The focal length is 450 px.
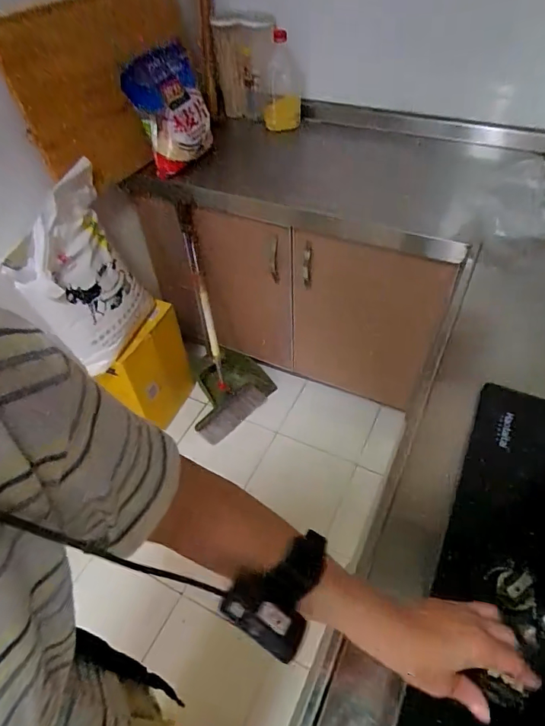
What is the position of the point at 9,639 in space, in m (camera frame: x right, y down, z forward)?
(-0.147, 0.155, 0.253)

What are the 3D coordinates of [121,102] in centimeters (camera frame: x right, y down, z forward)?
(-43.4, -74.8, 129.7)

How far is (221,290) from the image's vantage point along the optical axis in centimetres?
151.6

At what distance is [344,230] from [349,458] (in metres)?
0.754

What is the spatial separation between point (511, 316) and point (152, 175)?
1.085 meters

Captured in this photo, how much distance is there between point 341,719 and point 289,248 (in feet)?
3.594

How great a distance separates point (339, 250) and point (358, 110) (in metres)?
0.629

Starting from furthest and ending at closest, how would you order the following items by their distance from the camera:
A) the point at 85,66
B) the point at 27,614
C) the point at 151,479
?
the point at 85,66 > the point at 151,479 > the point at 27,614

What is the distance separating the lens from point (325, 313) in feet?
4.799

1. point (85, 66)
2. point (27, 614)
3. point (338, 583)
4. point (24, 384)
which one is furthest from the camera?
point (85, 66)

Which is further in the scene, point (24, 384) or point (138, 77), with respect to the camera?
point (138, 77)

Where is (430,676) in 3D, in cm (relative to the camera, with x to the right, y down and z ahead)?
(13.2, 26.2, 37.7)

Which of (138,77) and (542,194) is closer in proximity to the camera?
(542,194)

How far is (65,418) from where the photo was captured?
25.9cm

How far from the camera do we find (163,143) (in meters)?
1.308

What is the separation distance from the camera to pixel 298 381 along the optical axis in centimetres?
179.3

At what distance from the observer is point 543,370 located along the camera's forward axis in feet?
3.881

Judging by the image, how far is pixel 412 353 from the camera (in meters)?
1.387

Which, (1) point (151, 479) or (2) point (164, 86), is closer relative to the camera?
(1) point (151, 479)

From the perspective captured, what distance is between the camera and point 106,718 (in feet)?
1.259

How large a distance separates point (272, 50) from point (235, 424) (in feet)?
4.065

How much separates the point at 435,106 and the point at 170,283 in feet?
3.608

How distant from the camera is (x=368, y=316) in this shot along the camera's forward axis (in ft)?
4.532
